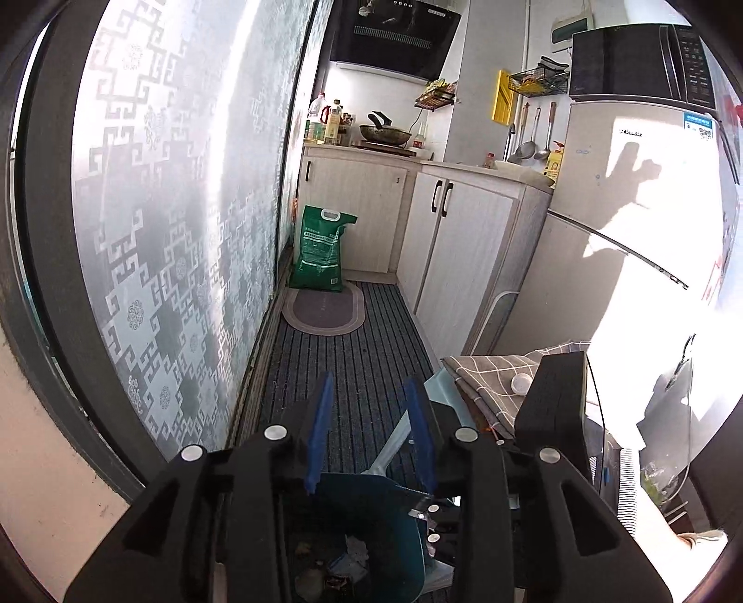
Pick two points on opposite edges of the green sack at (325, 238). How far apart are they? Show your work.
Physical size ≈ 41.1 cm
Edges: (315, 289), (331, 209)
Size in pixels = √((331 − 315)² + (289 − 209)²) = 82 px
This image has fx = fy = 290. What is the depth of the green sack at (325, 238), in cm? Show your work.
Depth = focal length × physical size ÷ size in pixels = 290 × 41.1 ÷ 82 = 145.4 cm
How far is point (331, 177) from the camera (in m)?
1.302
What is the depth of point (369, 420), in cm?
79.6
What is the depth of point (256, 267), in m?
0.737
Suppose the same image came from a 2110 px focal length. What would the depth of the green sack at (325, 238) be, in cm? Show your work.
Depth = focal length × physical size ÷ size in pixels = 2110 × 41.1 ÷ 82 = 1057.6 cm
